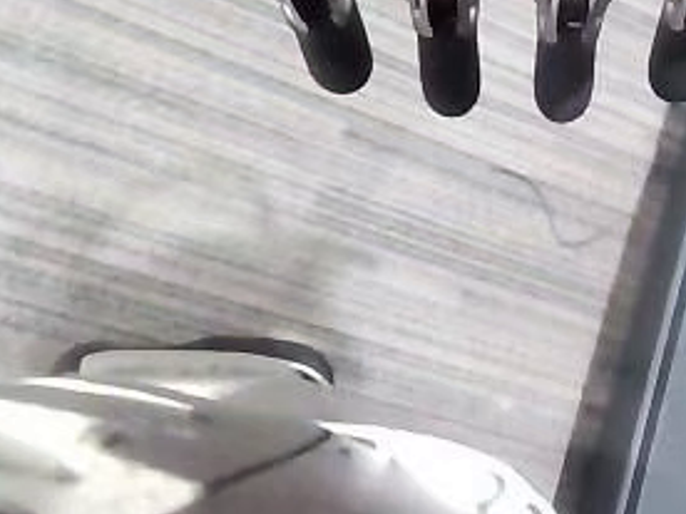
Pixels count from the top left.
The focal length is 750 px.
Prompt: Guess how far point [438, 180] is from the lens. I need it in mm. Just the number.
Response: 578

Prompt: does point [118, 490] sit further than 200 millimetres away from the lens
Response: Nope

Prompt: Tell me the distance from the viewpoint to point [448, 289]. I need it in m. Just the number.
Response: 0.575

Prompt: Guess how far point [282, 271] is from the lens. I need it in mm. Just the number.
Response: 570

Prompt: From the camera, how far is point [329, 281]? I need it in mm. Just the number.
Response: 571

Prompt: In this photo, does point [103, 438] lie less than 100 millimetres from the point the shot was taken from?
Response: Nope

